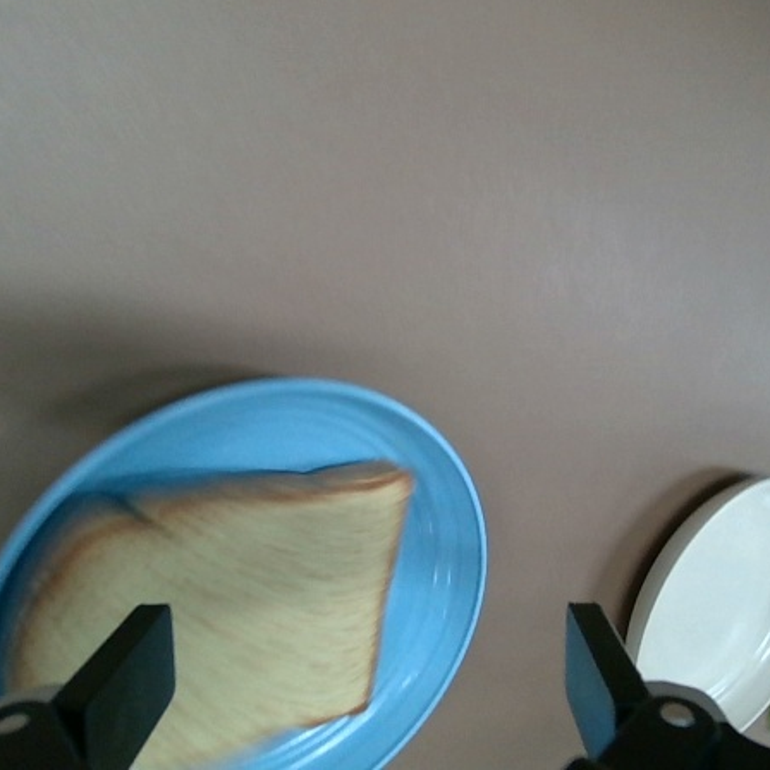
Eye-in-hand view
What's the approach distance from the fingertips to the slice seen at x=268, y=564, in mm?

That'd be 84 millimeters.

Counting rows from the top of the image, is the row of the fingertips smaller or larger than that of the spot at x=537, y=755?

The row number is smaller for the fingertips.

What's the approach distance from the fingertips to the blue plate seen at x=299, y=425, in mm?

That'd be 97 millimeters.

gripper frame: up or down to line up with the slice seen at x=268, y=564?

To aim directly at the slice seen at x=268, y=564, the end effector must shift, in its own frame, down.

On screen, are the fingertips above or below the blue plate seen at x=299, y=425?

In the picture, the fingertips are below the blue plate seen at x=299, y=425.

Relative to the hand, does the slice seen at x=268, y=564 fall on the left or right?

The slice seen at x=268, y=564? left.

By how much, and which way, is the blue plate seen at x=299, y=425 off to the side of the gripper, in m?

Roughly 0.034 meters left for the blue plate seen at x=299, y=425.

